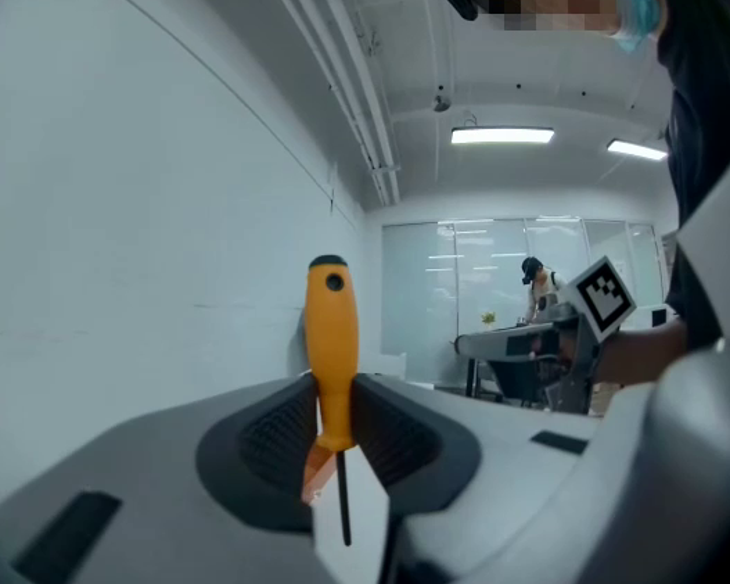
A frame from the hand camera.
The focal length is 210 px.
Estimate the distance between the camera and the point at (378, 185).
2.65 meters.
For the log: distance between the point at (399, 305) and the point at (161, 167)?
3.03 meters.
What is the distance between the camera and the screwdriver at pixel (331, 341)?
0.10 meters.
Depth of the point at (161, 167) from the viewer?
0.44 meters.
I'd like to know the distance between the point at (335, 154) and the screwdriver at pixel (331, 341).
2.59 meters.
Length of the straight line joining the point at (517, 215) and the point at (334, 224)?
2.88 meters.
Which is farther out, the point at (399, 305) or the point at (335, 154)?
The point at (399, 305).
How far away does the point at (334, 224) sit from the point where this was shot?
2.05 meters.
